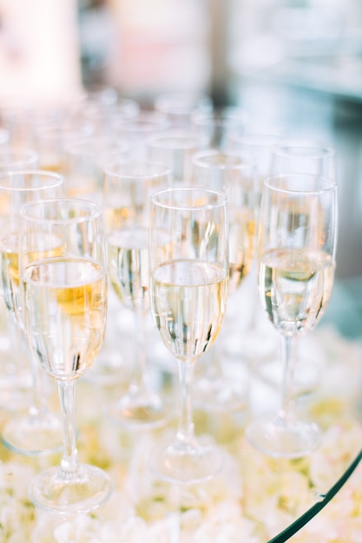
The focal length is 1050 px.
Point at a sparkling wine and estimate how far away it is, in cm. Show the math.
Pixel: (65, 313)
Opposite edges: (63, 258), (67, 379)
Span in the image = sqrt((67 - 63)**2 + (379 - 258)**2) = 121 px
True span ~ 7.7 cm
Depth = focal length * true span / span in the image = 1050 * 7.7 / 121 = 66.8 cm
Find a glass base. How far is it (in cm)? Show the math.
Pixel: (70, 489)
Opposite edges: (29, 493), (111, 487)
Span in the image = sqrt((111 - 29)**2 + (493 - 487)**2) = 82 px
True span ~ 5.7 cm
Depth = focal length * true span / span in the image = 1050 * 5.7 / 82 = 73.0 cm
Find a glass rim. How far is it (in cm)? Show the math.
Pixel: (52, 206)
Opposite edges: (20, 211), (101, 209)
Span in the image = sqrt((101 - 20)**2 + (211 - 209)**2) = 81 px
True span ~ 5.3 cm
Depth = focal length * true span / span in the image = 1050 * 5.3 / 81 = 68.7 cm
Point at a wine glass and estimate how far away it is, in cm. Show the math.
Pixel: (66, 329)
Opposite edges: (61, 199), (71, 511)
Span in the image = sqrt((71 - 61)**2 + (511 - 199)**2) = 312 px
True span ~ 20.0 cm
Depth = focal length * true span / span in the image = 1050 * 20.0 / 312 = 67.3 cm
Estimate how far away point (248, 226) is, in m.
0.82
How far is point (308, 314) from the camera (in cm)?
74.5
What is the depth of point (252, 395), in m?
0.86
